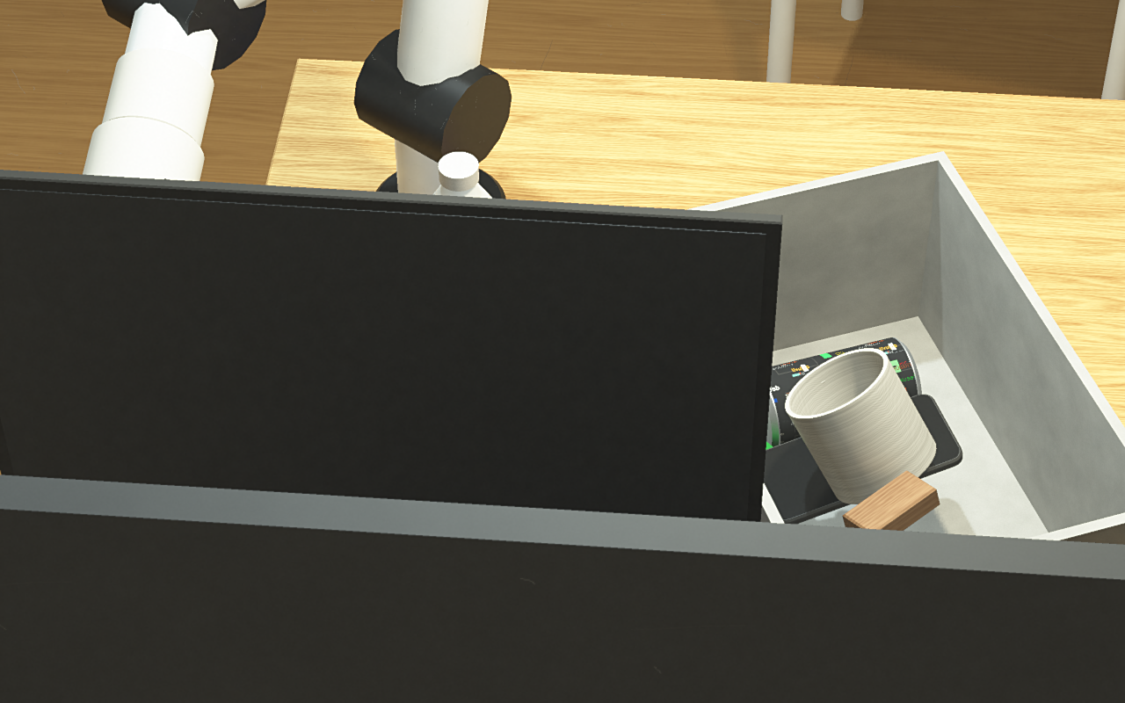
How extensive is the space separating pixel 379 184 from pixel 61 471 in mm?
567

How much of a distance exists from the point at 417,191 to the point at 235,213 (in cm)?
56.6

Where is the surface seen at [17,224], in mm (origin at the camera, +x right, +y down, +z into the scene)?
(-327, -76, 1536)

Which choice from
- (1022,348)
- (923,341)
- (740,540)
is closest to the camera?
(740,540)

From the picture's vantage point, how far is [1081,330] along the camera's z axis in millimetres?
2056

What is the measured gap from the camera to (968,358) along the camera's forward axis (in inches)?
77.86

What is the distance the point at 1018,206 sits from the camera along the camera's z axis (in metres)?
2.160

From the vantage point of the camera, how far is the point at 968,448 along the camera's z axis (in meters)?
1.963

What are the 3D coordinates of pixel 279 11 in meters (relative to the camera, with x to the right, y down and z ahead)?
(-0.372, -0.446, 3.360)

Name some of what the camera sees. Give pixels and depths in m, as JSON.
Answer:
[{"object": "mug", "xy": [860, 423], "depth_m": 1.760}]

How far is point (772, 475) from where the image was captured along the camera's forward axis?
6.095 ft

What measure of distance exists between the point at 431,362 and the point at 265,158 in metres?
1.613

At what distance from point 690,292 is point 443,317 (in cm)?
15.3

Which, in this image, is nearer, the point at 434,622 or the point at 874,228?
the point at 434,622

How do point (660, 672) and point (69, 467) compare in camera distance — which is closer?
point (660, 672)

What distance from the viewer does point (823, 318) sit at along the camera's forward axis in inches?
79.91

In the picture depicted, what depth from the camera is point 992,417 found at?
1958 millimetres

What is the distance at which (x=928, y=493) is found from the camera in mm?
1749
